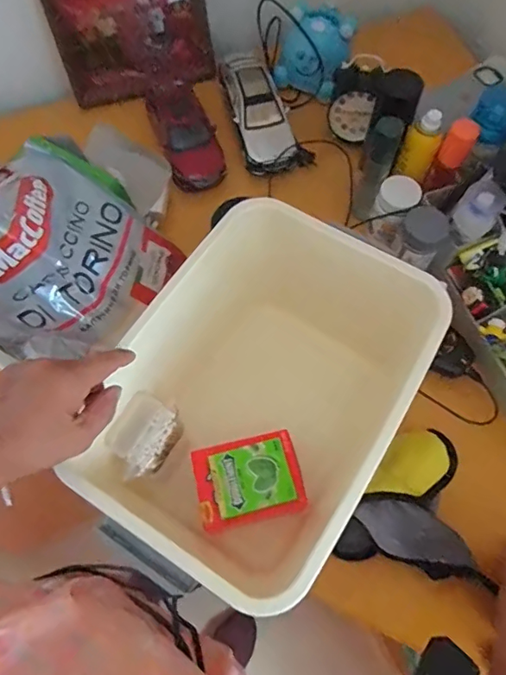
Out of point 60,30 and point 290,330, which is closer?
point 290,330

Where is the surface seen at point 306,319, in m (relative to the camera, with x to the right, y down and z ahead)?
(0.062, -0.020, 0.563)

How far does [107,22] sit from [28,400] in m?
0.623

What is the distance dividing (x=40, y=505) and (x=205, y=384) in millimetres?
242

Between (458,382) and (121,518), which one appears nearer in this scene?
(121,518)

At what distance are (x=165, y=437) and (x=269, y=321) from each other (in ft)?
0.590

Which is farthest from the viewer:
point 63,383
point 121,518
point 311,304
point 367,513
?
point 311,304

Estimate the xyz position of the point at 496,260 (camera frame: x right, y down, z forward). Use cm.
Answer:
(28.3, -9.0, 56.9)

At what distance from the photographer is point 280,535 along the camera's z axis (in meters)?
0.543

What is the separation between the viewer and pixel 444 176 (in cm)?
59.4

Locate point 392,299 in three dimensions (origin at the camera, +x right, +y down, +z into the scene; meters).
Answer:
(0.148, -0.040, 0.522)

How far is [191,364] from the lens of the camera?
60.2 cm

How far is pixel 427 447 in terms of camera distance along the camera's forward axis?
52.6cm

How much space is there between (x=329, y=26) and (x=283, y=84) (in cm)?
10.0

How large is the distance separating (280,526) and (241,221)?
1.093 feet

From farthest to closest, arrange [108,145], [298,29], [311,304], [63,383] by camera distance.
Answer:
1. [298,29]
2. [108,145]
3. [311,304]
4. [63,383]

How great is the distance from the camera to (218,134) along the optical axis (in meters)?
0.701

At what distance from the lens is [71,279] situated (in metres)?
0.455

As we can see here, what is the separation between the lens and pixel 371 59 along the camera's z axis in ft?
2.194

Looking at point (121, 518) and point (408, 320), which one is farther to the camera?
point (408, 320)

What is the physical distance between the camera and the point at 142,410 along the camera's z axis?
0.480 m

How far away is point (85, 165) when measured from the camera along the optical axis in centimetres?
58.8

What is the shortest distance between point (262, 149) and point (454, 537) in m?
0.531
